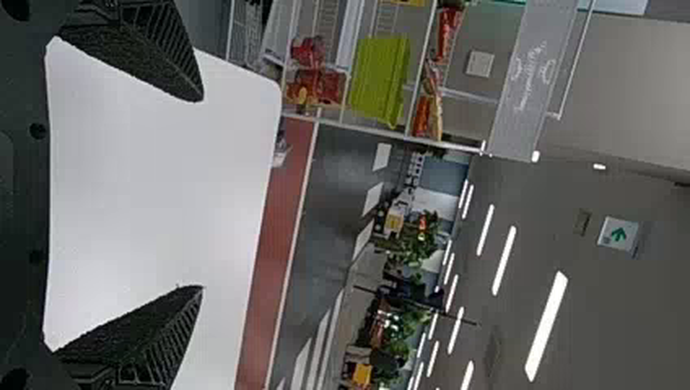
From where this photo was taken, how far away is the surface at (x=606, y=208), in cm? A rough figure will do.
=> 331 centimeters or so.
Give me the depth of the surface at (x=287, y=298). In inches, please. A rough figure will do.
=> About 141 inches from the camera.
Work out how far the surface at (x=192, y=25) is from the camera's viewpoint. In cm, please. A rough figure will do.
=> Its depth is about 140 centimeters.
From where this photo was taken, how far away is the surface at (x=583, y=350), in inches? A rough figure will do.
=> Roughly 122 inches from the viewpoint.
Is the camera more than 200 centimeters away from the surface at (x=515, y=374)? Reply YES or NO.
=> YES.
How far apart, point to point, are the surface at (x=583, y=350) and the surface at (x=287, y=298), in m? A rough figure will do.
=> They're about 2.76 meters apart.
